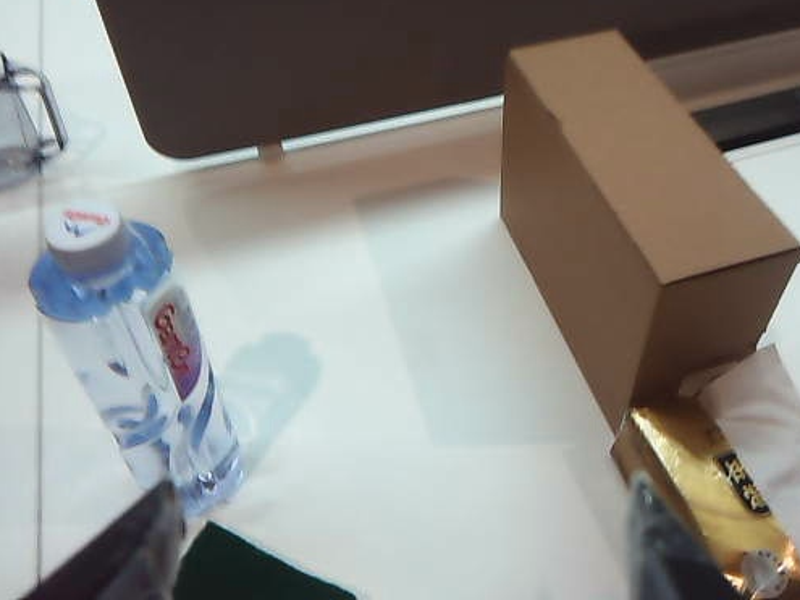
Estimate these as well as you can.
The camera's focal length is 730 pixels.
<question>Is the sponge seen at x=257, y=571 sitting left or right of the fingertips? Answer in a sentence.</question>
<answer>Compared with the jaws, the sponge seen at x=257, y=571 is off to the left.</answer>
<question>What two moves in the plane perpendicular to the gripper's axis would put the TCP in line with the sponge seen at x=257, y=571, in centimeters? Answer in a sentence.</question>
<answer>The sideways and vertical offset from the gripper's axis to the sponge seen at x=257, y=571 is 11.5 centimeters left and 30.3 centimeters down.</answer>
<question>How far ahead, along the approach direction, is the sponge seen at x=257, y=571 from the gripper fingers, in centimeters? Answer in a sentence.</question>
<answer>Projected onto the approach axis, the distance from the fingertips to the sponge seen at x=257, y=571 comes to 20.3 centimeters.</answer>
